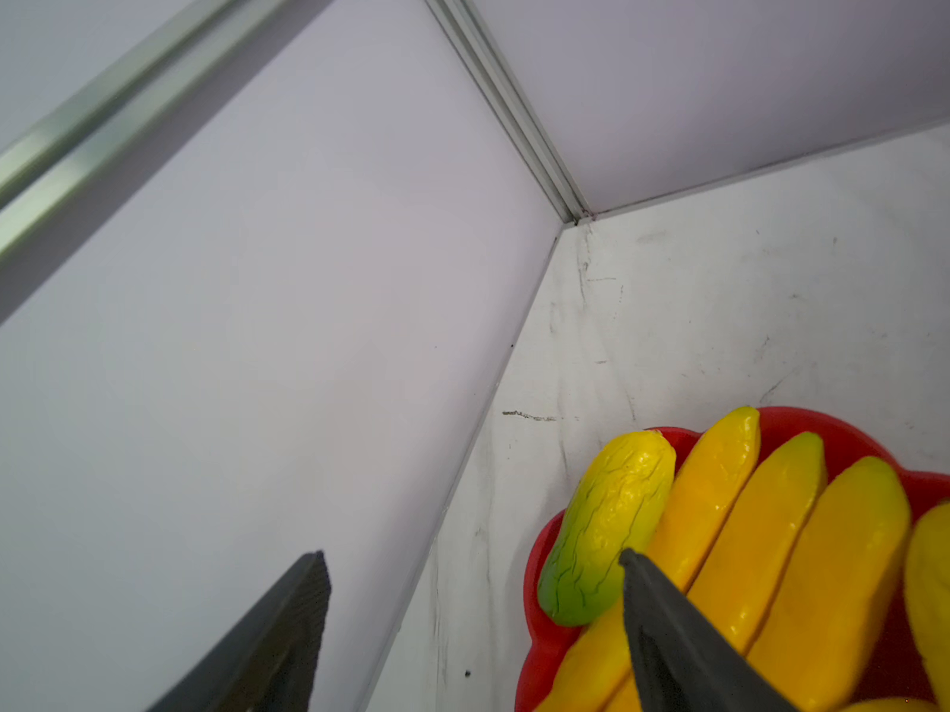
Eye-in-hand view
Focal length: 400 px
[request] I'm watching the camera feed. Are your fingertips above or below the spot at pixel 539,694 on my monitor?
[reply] Above
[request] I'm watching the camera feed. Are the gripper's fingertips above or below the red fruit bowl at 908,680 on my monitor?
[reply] Above
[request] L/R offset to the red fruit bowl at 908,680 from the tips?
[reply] Right: 182mm
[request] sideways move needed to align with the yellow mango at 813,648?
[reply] Right: 151mm
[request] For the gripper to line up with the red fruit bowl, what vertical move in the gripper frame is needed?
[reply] Down: 103mm
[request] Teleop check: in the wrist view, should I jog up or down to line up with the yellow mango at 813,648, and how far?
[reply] Down: 103mm
